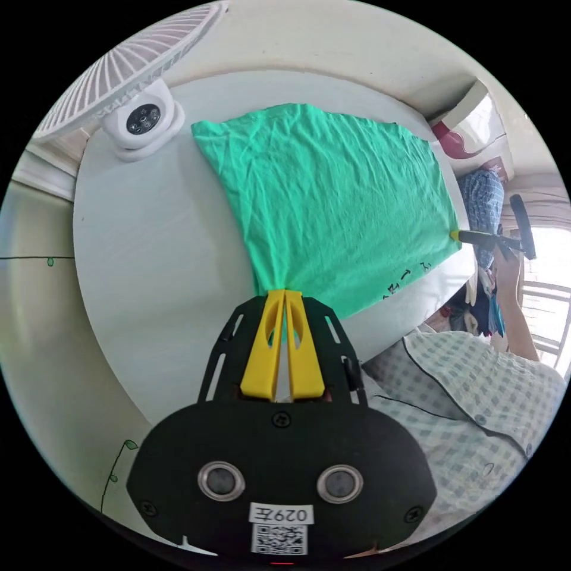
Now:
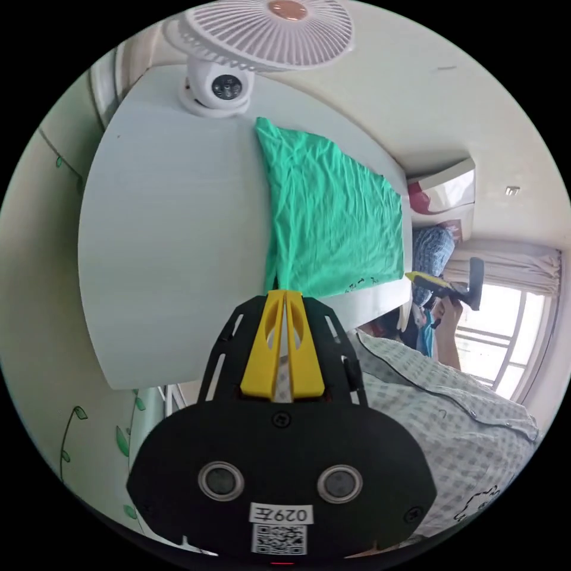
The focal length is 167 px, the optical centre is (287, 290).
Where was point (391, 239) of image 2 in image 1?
[435, 201]
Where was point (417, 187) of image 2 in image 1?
[443, 128]
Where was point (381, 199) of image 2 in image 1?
[406, 152]
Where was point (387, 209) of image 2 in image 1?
[418, 163]
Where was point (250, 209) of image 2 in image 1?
[213, 238]
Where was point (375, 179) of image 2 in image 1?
[387, 129]
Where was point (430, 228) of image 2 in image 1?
[474, 173]
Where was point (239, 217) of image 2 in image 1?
[204, 254]
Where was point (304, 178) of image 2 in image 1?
[276, 165]
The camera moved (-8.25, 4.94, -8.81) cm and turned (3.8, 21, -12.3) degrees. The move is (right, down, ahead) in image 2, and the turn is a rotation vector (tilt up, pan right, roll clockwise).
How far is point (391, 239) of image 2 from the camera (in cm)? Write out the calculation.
In image 1: (435, 201)
Lens distortion: too large to triangulate
Depth by eye ≈ 49.6 cm
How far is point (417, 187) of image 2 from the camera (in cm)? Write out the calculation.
In image 1: (443, 128)
Lens distortion: too large to triangulate
Depth by eye ≈ 57.3 cm
